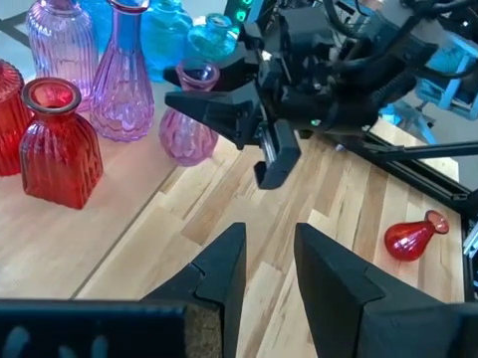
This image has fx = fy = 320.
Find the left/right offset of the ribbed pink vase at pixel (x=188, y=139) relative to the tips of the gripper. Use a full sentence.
To be in line with the ribbed pink vase at pixel (x=188, y=139), the fingertips should slide 6.8 cm left.
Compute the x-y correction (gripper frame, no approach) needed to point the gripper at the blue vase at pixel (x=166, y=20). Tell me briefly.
Shift 10.3 cm left and 10.5 cm up.
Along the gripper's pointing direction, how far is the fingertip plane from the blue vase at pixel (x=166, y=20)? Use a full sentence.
In the pointing direction, the distance still to close between the jaws and the blue vase at pixel (x=166, y=20) is 32.0 cm.
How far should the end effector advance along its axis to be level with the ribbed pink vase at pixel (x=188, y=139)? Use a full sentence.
In the gripper's forward direction, the gap from the tips to the ribbed pink vase at pixel (x=188, y=139) measures 22.3 cm.
